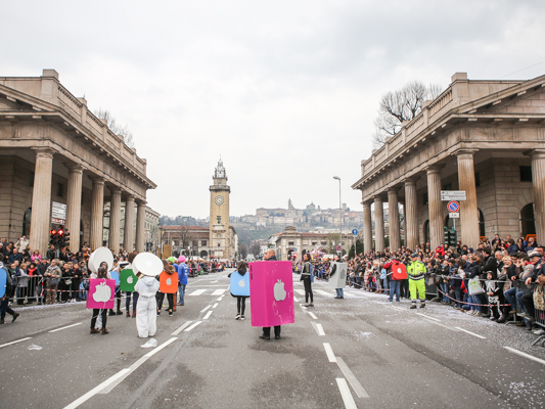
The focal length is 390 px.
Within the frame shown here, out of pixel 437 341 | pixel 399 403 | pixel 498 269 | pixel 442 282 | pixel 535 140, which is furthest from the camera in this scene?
pixel 535 140

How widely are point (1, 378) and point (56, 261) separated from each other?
12285mm

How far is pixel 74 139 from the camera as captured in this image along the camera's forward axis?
82.6 ft

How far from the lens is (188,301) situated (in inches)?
649

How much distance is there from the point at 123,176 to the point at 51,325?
27.1 meters

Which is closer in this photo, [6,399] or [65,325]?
[6,399]

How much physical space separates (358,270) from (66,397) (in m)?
24.1

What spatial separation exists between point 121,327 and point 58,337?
1.72 m

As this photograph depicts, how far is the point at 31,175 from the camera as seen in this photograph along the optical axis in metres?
27.1

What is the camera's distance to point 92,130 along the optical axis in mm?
28752

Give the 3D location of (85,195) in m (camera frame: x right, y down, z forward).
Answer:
(-17.48, -0.81, 36.33)

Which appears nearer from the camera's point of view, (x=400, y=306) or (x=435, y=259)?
(x=400, y=306)

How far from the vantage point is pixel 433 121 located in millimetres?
25288

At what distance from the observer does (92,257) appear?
34.5ft

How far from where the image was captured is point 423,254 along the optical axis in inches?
849

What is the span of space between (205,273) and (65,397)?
201ft

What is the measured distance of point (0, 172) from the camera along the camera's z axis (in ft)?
82.0

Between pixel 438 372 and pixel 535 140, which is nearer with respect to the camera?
pixel 438 372

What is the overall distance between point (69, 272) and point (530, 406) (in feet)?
57.3

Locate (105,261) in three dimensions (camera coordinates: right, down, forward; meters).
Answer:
(-4.73, 1.61, 11.04)

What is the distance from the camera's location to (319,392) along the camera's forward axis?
492 cm

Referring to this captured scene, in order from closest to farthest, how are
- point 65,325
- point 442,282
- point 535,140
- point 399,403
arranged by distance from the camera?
point 399,403
point 65,325
point 442,282
point 535,140

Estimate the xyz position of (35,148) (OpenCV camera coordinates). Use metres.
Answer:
(-13.34, -3.13, 21.79)
